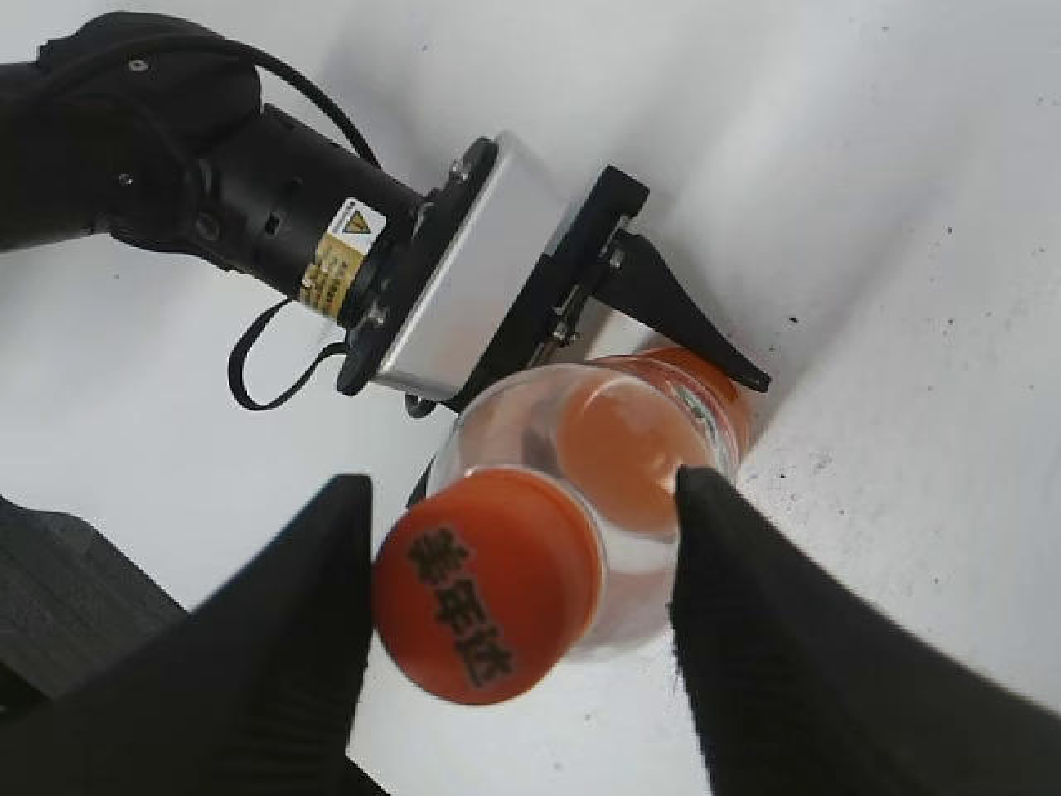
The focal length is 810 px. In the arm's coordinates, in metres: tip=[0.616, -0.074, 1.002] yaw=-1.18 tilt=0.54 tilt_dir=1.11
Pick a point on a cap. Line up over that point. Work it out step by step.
Cap: at (484, 584)
Going straight down, the gripper lands at: (526, 537)
Gap right in the picture: about 0.000 m
Gap up in the picture: about -0.002 m
Picture right, in the arm's axes = (cos(yaw), sin(yaw)) = (cos(-1.18), sin(-1.18)) = (0.381, -0.925)
Picture up, in the arm's axes = (-sin(yaw), cos(yaw)) = (0.925, 0.381)
Move = gap right * picture right + gap up * picture up = 0.000 * (0.381, -0.925) + (-0.002) * (0.925, 0.381) = (-0.002, -0.001) m
Target = tip + move = (0.616, -0.074) + (-0.002, -0.001) = (0.614, -0.075) m
Length of the move = sqrt((-0.002)^2 + (-0.001)^2) = 0.002 m
Lined up already (within 0.02 m)? 0.002 < 0.02, so yes
